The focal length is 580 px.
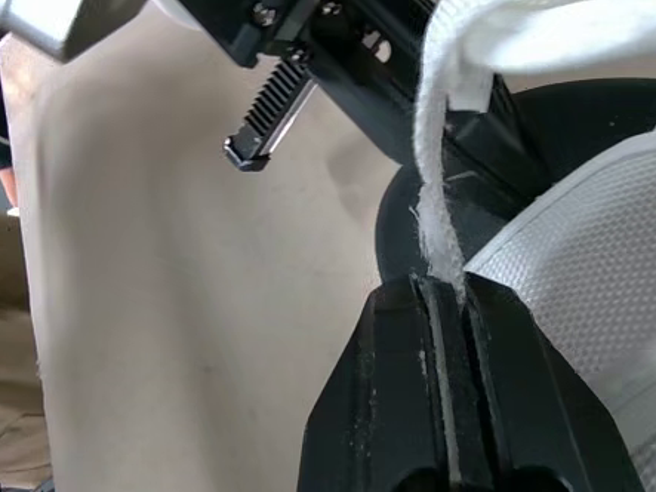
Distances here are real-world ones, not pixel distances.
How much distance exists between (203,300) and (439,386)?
178mm

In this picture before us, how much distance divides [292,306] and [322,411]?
0.468 feet

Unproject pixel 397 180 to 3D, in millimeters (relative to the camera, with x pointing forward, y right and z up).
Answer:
(157, 19, 18)

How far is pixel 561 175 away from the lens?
0.135 meters

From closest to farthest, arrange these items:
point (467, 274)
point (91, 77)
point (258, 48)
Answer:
1. point (467, 274)
2. point (258, 48)
3. point (91, 77)

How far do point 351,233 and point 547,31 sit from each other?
129 mm

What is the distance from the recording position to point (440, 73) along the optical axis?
0.265 ft

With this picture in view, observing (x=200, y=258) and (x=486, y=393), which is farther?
(x=200, y=258)

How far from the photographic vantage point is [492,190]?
13.7 cm

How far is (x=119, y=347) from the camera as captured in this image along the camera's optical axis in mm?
252

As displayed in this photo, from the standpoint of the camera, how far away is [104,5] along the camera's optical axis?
10.3 centimetres

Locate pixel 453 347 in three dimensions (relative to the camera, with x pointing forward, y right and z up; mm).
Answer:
(68, 15, -12)

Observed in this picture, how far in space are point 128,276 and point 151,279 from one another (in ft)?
0.051

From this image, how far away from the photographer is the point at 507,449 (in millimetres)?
56

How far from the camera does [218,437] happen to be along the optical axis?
20.8 centimetres

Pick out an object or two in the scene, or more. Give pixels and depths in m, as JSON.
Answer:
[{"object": "white strap", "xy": [504, 9], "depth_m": 0.074}]

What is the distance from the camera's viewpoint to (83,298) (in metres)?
0.273

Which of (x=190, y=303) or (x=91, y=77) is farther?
(x=91, y=77)
